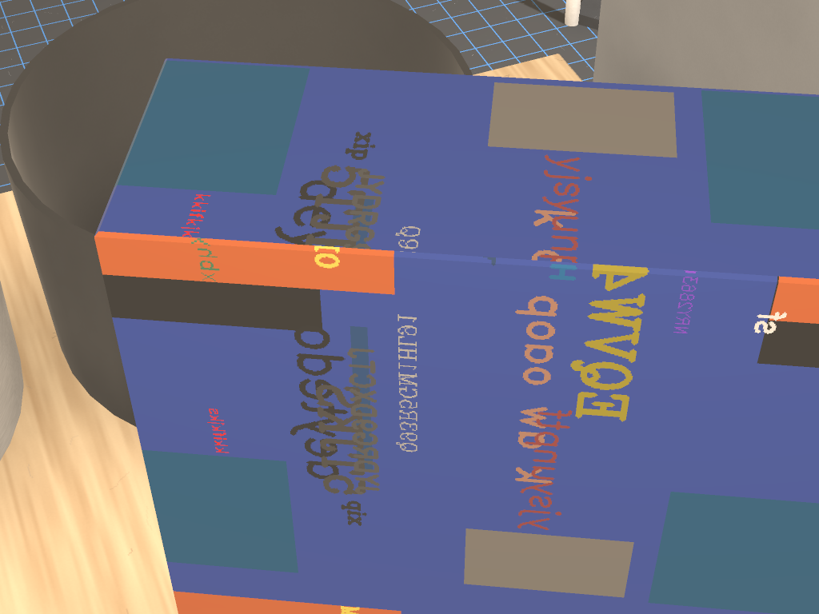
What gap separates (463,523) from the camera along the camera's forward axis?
1.035ft

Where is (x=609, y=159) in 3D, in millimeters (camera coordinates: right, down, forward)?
(40, -30, 279)

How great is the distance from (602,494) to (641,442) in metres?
0.019

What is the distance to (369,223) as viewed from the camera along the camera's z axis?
265 mm

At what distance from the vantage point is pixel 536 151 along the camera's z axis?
281mm

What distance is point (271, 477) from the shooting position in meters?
0.311

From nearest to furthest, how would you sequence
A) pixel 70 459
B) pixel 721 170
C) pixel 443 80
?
pixel 721 170, pixel 443 80, pixel 70 459

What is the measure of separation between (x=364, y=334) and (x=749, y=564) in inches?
4.29

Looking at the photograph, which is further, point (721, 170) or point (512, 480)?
point (512, 480)

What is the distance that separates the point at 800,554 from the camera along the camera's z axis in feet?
1.019

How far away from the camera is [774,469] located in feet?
0.955

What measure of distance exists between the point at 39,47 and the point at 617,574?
166.6 centimetres

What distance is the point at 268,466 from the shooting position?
0.308 metres

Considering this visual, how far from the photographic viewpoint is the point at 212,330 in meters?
0.279

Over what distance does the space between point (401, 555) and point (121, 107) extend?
301mm

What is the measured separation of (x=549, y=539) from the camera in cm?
31.6

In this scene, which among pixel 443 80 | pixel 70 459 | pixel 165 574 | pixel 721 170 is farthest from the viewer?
pixel 70 459

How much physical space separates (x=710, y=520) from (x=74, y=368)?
11.55 inches

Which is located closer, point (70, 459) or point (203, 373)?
point (203, 373)

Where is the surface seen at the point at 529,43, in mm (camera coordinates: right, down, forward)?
(159, -350, 1844)

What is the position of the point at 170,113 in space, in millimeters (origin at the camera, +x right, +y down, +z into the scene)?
(-50, -40, 291)

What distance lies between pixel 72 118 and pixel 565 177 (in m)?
0.320

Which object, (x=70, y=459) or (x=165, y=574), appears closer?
(x=165, y=574)
